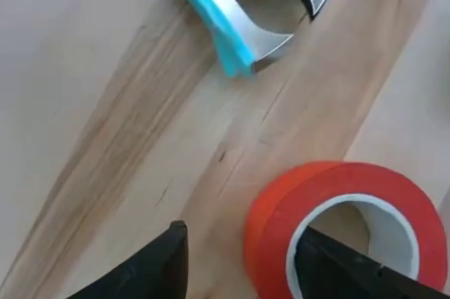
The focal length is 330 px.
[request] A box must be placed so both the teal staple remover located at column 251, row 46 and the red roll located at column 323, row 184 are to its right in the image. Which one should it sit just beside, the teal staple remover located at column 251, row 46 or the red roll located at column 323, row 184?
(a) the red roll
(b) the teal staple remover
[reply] (b) the teal staple remover
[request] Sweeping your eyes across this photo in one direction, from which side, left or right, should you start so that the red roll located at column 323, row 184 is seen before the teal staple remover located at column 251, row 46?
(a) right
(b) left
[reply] (a) right
